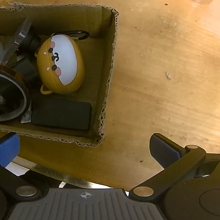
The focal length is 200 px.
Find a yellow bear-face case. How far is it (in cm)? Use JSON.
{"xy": [61, 64], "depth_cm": 21.0}
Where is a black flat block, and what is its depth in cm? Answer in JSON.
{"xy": [61, 114], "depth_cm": 22.9}
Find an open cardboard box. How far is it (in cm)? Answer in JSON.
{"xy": [109, 61], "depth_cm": 19.0}
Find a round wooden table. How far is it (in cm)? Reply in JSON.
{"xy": [168, 34], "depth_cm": 26.1}
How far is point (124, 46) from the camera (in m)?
0.261
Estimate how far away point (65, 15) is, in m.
0.213
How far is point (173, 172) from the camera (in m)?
0.067
